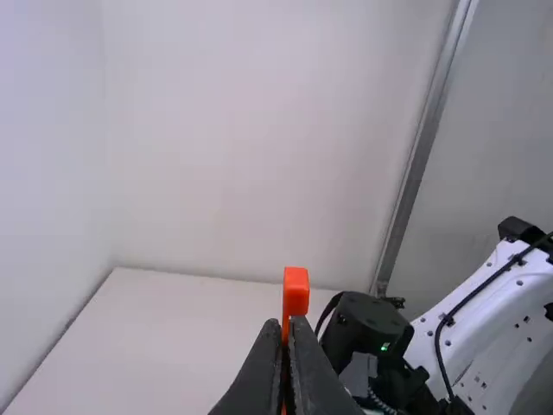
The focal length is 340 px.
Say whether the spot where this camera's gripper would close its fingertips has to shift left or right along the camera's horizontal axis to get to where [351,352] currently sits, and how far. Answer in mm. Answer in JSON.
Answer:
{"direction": "right", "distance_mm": 55}

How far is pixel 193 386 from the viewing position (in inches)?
25.83

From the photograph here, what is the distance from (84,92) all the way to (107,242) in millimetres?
410

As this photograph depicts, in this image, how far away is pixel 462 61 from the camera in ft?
2.686

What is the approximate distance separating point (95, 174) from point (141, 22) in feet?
1.233

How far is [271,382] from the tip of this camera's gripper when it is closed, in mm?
35

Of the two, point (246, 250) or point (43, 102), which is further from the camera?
point (246, 250)

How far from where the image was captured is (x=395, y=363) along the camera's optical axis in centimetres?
31.0

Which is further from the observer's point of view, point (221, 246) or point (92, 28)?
point (221, 246)

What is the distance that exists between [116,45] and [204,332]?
0.708m

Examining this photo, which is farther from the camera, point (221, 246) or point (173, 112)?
point (221, 246)

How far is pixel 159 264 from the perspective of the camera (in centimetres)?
100.7

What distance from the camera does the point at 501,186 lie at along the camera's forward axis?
0.944m

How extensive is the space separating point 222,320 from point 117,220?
1.359 ft

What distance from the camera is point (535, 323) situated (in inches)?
15.29

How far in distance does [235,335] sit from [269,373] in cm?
79.6

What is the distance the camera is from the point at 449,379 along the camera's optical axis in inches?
13.57

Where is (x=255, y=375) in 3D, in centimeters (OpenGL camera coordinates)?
(-0.5, -3.0, -6.2)

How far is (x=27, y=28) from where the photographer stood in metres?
0.547

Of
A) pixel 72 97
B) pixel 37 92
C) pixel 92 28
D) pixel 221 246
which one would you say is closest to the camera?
pixel 37 92

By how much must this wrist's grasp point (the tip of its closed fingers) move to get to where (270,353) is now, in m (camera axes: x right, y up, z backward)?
(-0.003, 0.005, 0.025)

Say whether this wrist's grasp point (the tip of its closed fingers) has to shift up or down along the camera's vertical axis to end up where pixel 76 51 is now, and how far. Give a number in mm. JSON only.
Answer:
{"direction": "up", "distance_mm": 362}

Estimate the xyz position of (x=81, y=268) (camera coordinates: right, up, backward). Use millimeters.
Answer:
(-487, -139, -806)

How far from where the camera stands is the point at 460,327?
0.340 metres

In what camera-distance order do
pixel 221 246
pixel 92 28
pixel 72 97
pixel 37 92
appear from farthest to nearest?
pixel 221 246 > pixel 92 28 > pixel 72 97 > pixel 37 92

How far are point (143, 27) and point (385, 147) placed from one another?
0.664 metres

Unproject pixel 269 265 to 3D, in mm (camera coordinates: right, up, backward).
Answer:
(-45, -166, -1022)
